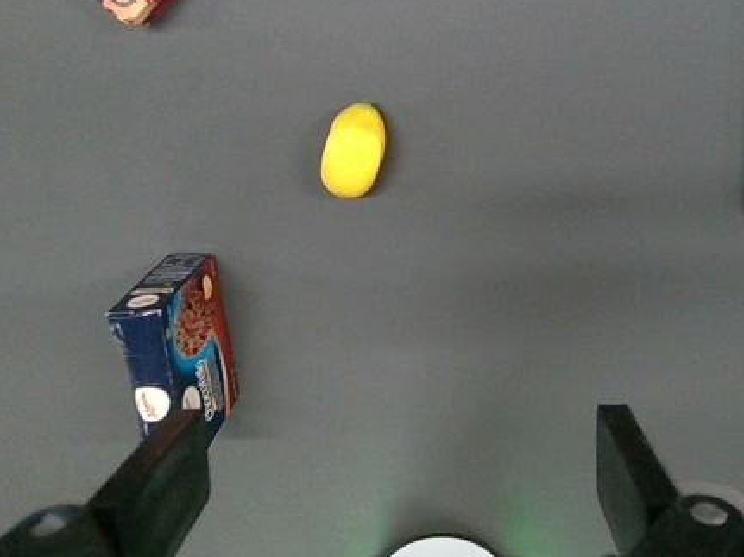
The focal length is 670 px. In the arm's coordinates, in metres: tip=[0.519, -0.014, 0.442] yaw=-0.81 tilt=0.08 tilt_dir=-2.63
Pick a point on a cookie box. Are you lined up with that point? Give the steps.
Cookie box: at (175, 347)
Going straight down, the gripper lands at: (438, 131)
Offset right in the image ≈ -0.210 m
Offset up in the image ≈ -0.157 m
Image right, in the arm's axes = (cos(yaw), sin(yaw)) = (cos(-0.81), sin(-0.81)) = (0.689, -0.724)
Image up, in the arm's axes = (-sin(yaw), cos(yaw)) = (0.724, 0.689)
Move = offset right × image right + offset up × image up = -0.210 × (0.689, -0.724) + (-0.157) × (0.724, 0.689) = (-0.258, 0.044) m
Target = tip + move = (0.519, -0.014) + (-0.258, 0.044) = (0.261, 0.030) m
Distance to move = √((-0.258)² + 0.044²) = 0.262 m
Lined up (within 0.02 m)? 0.262 ≥ 0.02, so no
